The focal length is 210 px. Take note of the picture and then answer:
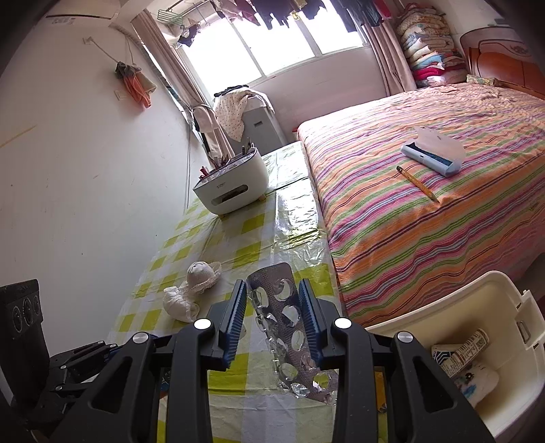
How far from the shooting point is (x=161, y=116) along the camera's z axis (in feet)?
3.878

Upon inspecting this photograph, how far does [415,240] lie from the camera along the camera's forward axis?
0.834 feet

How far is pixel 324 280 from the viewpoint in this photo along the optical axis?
10.23 inches

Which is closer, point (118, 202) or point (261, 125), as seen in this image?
point (118, 202)

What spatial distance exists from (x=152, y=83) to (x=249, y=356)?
5.017 ft

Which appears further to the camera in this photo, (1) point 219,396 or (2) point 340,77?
(2) point 340,77

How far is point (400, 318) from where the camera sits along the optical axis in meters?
0.160

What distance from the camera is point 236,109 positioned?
72.27 inches

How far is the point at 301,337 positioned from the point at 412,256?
0.824 ft

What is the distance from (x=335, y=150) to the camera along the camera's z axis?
0.621 meters

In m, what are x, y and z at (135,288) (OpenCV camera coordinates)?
(-0.411, 0.170, 0.514)

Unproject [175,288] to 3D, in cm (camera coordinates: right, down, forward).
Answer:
(-18.0, 10.6, 35.0)

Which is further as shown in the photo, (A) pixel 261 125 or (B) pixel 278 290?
(A) pixel 261 125

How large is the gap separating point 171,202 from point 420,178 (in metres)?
1.177

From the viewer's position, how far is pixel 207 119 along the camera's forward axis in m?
1.487

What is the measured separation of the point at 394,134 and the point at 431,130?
0.222 meters

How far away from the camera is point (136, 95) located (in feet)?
2.960
